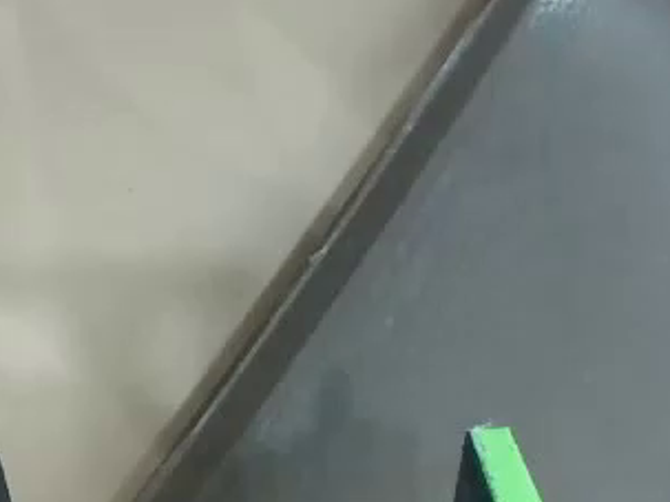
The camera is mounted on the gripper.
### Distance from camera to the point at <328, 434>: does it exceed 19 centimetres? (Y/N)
Y.

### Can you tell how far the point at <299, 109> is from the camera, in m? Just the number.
0.262

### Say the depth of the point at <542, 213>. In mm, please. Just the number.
280

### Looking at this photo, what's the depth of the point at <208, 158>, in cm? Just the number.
25.2

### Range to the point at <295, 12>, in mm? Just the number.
265

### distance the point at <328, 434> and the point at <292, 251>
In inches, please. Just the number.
2.3

